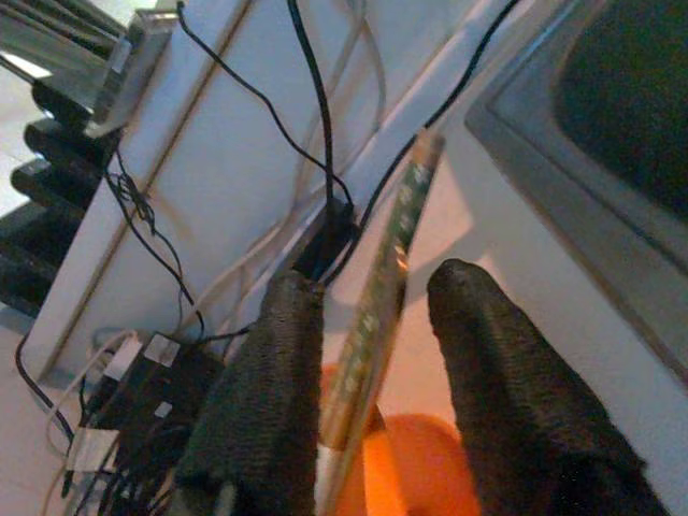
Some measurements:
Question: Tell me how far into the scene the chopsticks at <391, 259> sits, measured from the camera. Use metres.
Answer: roughly 0.109 m

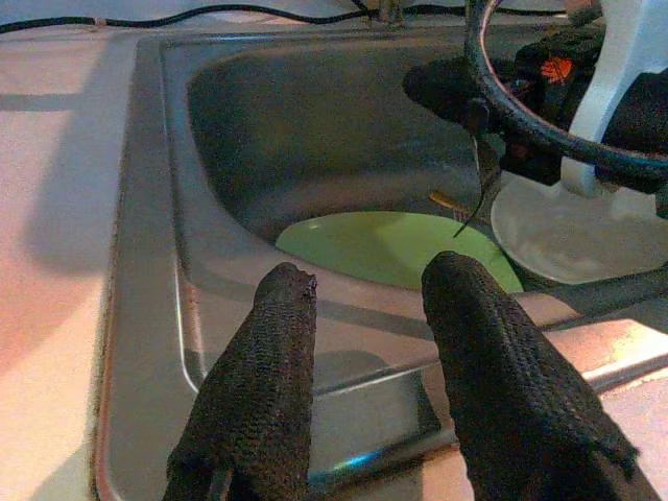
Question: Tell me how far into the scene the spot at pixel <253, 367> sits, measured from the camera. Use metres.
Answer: roughly 0.066 m

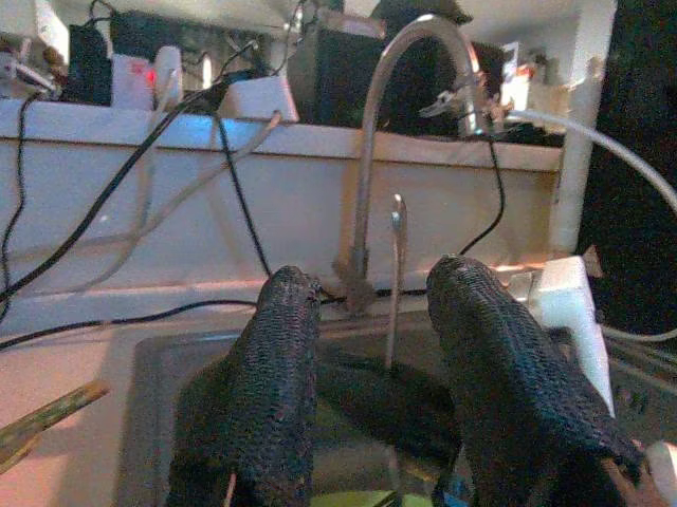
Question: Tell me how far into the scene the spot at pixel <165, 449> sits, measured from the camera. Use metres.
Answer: roughly 0.292 m

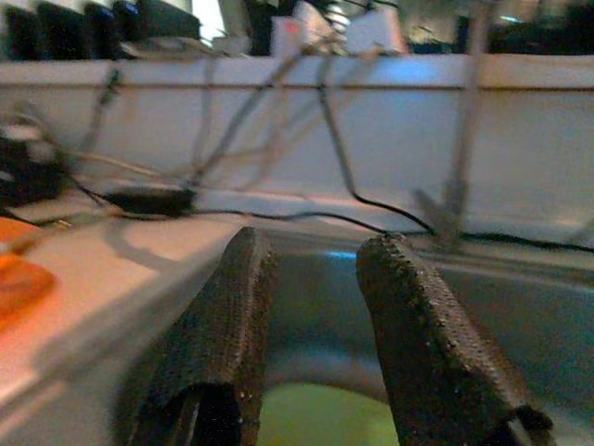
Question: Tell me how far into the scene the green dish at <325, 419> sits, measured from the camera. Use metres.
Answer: roughly 0.414 m

